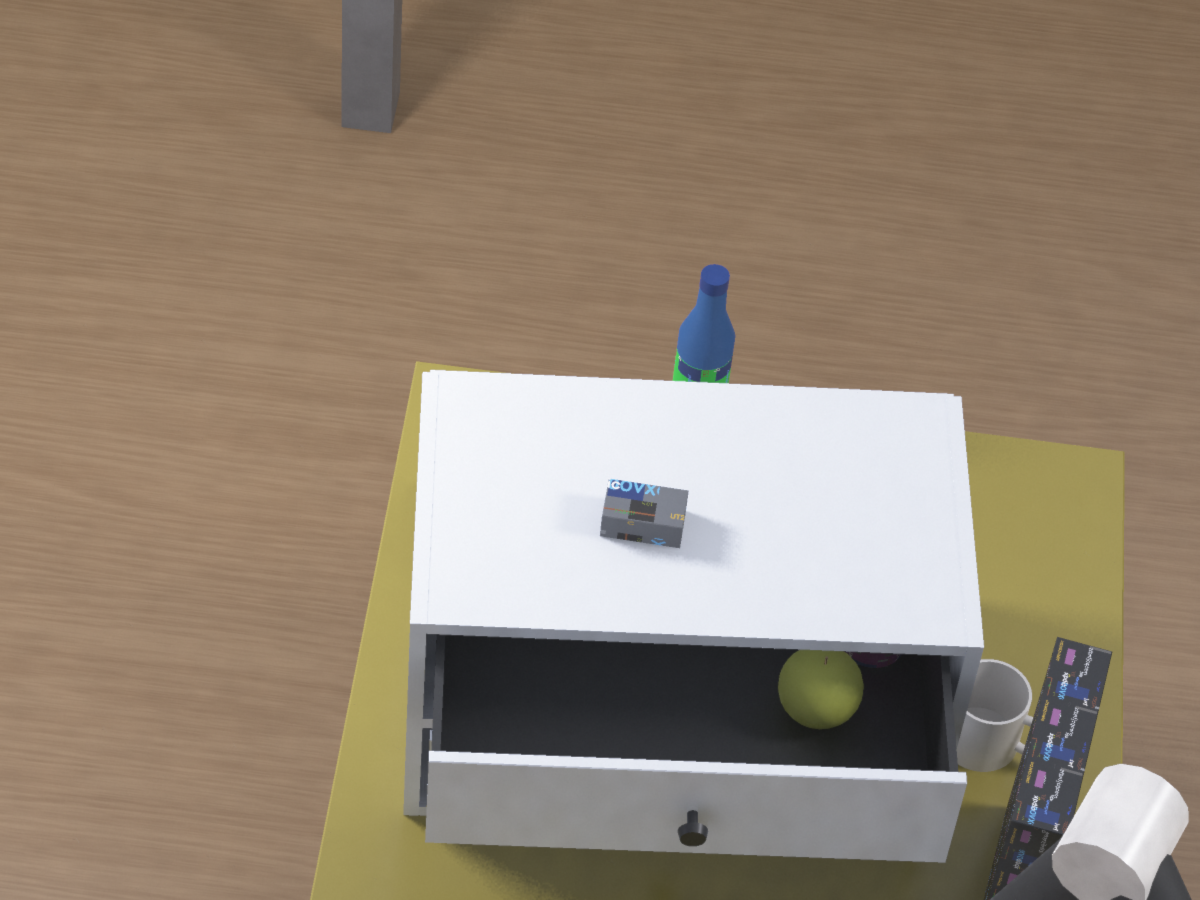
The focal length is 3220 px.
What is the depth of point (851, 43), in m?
4.830
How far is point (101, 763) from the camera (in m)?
3.921
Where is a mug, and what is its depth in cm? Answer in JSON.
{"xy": [994, 717], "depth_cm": 327.7}
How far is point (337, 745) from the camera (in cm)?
396.1
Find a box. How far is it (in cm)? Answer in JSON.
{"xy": [644, 513], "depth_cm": 297.8}
